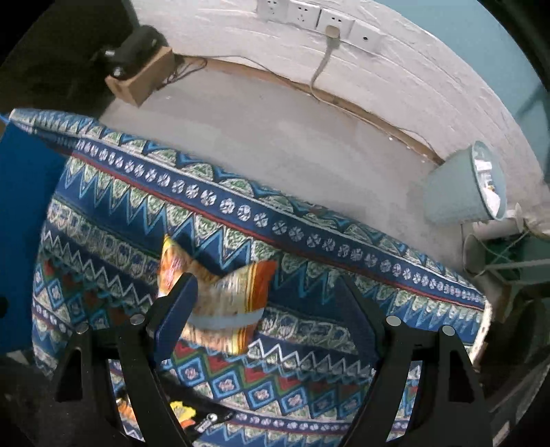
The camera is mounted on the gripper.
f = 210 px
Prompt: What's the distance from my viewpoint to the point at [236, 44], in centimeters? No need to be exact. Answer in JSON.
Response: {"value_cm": 51}

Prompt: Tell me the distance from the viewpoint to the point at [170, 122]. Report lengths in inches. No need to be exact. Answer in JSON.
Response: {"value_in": 24}

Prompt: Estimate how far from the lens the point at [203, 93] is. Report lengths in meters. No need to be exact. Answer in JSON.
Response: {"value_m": 0.62}

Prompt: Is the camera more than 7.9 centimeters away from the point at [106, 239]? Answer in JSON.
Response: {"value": true}

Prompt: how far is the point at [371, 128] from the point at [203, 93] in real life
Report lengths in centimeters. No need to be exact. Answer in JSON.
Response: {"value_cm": 59}

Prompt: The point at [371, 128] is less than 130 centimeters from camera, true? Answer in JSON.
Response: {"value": true}

